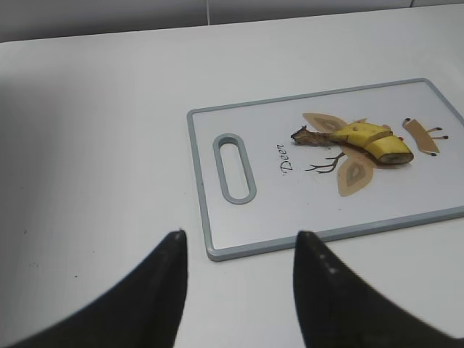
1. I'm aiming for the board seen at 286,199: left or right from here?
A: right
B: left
A
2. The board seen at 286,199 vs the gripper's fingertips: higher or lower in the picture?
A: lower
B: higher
B
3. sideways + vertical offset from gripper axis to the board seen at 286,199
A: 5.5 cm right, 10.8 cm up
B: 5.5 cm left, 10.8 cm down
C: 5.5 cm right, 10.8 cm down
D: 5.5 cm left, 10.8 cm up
C
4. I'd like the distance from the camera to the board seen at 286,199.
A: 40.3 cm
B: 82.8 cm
A
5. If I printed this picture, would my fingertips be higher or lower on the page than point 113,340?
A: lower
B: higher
B
